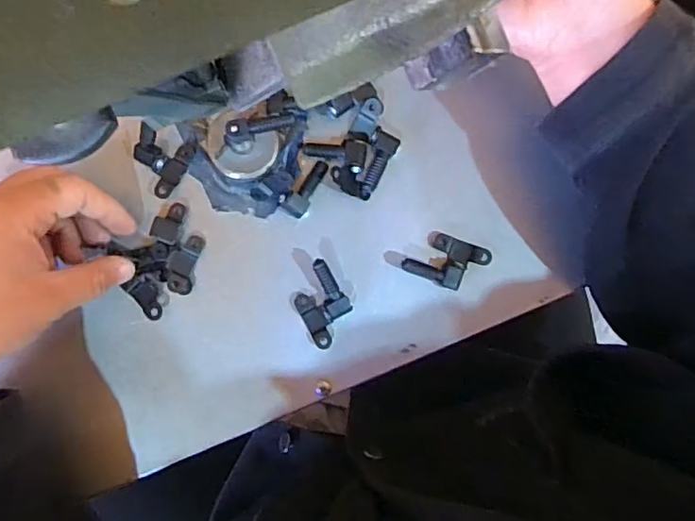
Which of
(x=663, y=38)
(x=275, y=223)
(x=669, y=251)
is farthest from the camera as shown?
(x=275, y=223)

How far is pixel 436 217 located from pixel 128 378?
0.674 ft

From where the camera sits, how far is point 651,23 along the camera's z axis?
25.5 centimetres

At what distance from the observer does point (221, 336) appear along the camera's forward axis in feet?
1.103

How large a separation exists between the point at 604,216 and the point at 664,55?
0.271 ft

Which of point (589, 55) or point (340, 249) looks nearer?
point (589, 55)

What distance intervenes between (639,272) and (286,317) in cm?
19.5

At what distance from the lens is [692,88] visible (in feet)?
0.838

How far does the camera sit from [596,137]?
0.274m

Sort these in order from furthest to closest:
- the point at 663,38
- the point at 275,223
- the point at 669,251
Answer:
1. the point at 275,223
2. the point at 669,251
3. the point at 663,38

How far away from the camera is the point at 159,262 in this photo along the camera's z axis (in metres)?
0.323

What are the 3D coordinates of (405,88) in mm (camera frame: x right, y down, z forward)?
(34, -100, 331)

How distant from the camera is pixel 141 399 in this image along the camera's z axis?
332mm

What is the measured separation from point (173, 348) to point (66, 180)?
11.2cm

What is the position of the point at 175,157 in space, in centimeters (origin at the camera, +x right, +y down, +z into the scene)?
(-10.1, -6.0, 32.8)

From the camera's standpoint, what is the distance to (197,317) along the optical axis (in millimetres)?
334

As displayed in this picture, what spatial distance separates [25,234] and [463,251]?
9.13 inches

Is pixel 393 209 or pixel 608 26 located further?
pixel 393 209

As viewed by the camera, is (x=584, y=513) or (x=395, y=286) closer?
(x=584, y=513)

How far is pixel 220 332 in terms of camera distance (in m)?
0.336

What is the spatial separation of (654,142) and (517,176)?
0.320 feet

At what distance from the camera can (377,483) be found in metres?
0.354

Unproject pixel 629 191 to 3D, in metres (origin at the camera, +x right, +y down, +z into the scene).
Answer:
(0.141, -0.035, 0.286)
